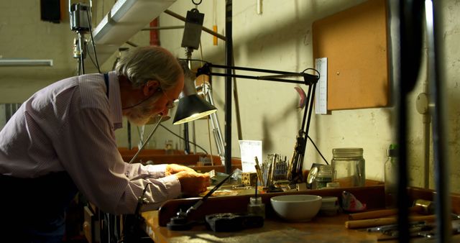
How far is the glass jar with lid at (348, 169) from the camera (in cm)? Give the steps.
Opposite edges: (348, 147), (348, 187)
True size ≈ 14.4 cm
Apparent size = 187 - 147 = 40 px
Focal length ≈ 480 px
Depth = focal length × true size / apparent size = 480 × 14.4 / 40 = 172.8 cm
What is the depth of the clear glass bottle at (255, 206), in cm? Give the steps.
Opposite edges: (257, 196), (257, 215)
True size ≈ 5.6 cm
Apparent size = 215 - 196 = 19 px
Depth = focal length × true size / apparent size = 480 × 5.6 / 19 = 141.5 cm
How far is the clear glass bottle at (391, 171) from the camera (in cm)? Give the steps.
Opposite edges: (390, 143), (390, 207)
True size ≈ 21.3 cm
Apparent size = 207 - 143 = 64 px
Depth = focal length × true size / apparent size = 480 × 21.3 / 64 = 159.8 cm
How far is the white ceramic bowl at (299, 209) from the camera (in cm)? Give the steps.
Opposite edges: (270, 203), (321, 203)
True size ≈ 14.5 cm
Apparent size = 321 - 270 = 51 px
Depth = focal length × true size / apparent size = 480 × 14.5 / 51 = 136.5 cm
